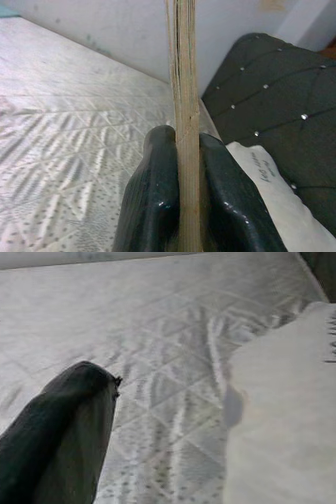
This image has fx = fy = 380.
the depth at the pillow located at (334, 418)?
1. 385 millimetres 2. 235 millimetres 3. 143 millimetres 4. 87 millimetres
1
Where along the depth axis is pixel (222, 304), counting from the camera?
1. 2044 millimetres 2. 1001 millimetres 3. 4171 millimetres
2
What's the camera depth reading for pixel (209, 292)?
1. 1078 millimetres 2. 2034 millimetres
1
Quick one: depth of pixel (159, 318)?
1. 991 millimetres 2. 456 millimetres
1
